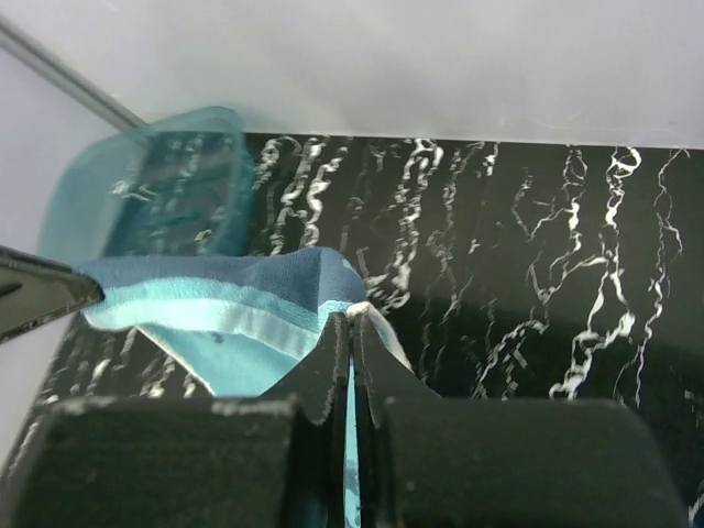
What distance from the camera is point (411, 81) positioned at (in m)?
0.449

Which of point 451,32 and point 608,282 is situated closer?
point 451,32

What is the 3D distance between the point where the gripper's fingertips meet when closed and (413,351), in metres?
0.319

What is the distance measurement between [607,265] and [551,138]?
0.153 meters

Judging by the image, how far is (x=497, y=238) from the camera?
45.9 centimetres

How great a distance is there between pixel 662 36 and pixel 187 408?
414 mm

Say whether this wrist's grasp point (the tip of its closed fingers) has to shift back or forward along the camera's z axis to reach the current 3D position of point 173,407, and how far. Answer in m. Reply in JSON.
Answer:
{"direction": "back", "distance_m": 0.115}

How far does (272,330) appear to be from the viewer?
210mm

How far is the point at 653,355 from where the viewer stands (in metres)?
0.370

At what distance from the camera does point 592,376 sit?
0.383m

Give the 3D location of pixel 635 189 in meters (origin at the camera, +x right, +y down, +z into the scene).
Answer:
(0.276, -0.078, 0.421)

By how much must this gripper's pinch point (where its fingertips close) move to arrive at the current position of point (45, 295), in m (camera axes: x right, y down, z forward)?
(-0.156, -0.006, 0.067)

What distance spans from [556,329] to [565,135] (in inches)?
8.13

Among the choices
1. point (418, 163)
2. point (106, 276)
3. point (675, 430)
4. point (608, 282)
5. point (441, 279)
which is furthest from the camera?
point (418, 163)

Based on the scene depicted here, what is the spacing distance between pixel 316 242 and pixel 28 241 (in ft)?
1.536

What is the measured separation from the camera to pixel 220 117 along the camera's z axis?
0.596 meters

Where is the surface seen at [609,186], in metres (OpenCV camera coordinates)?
(0.257, -0.083, 0.432)

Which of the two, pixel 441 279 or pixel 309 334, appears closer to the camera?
pixel 309 334

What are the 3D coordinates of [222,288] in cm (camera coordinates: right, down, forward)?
(-6.8, 1.0, 21.9)

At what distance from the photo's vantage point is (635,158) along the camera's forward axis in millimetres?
431

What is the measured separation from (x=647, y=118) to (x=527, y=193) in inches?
4.88

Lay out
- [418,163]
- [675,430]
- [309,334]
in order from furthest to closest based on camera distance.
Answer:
[418,163]
[675,430]
[309,334]

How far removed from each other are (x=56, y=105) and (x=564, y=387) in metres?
0.791

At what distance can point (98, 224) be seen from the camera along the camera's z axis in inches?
28.15

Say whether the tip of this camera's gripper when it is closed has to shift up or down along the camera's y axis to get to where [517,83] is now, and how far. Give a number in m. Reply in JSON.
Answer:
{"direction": "up", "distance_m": 0.195}

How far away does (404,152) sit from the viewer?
1.780 ft

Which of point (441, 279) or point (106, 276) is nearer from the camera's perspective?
point (106, 276)
